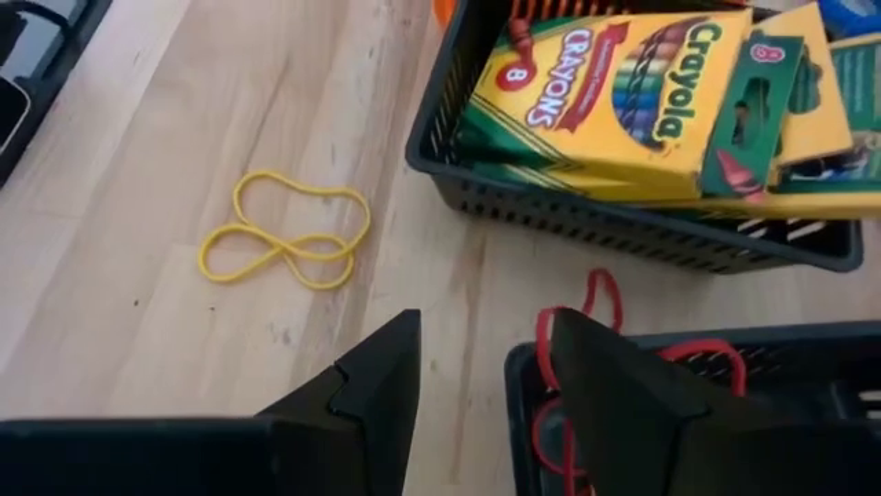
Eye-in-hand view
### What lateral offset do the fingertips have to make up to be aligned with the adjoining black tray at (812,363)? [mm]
122 millimetres right to line up with the adjoining black tray at (812,363).

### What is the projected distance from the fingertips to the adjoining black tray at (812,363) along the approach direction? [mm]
38 millimetres.

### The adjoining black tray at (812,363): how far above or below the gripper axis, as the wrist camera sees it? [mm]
A correction of 38 millimetres down.

